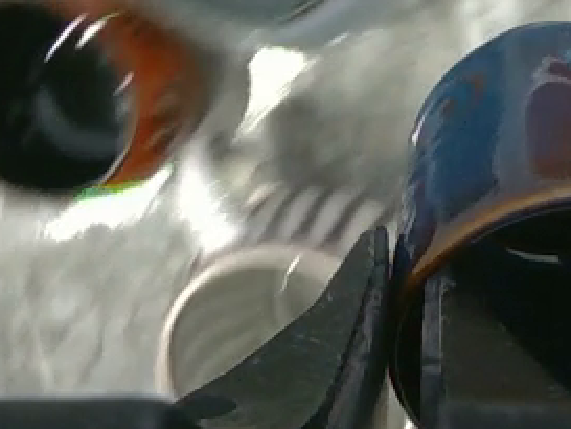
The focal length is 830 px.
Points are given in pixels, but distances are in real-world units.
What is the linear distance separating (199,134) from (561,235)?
0.667 ft

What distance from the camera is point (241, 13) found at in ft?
0.776

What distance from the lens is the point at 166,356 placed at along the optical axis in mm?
278

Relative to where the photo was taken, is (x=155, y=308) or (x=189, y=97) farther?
(x=155, y=308)

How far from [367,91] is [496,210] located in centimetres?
20.9

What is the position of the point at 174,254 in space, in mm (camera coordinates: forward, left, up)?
(358, 44, -16)

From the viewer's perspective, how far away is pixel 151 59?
0.287 meters

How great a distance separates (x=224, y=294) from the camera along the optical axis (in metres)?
0.284

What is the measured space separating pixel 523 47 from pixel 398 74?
16.4 centimetres

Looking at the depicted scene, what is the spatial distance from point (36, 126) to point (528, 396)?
0.285m

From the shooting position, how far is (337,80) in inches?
12.49

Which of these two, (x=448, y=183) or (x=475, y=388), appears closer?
(x=475, y=388)

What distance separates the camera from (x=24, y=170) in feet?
1.023

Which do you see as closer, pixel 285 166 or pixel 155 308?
pixel 285 166

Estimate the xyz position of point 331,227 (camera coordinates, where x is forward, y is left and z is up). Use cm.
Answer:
(27.2, -1.6, -0.4)

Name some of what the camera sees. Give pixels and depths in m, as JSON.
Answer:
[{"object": "red-brown mug", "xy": [49, 93], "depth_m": 0.337}, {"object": "ribbed beige cup", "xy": [247, 312], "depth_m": 0.311}]

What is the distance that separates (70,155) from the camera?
12.94 inches

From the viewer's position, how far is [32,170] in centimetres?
31.4
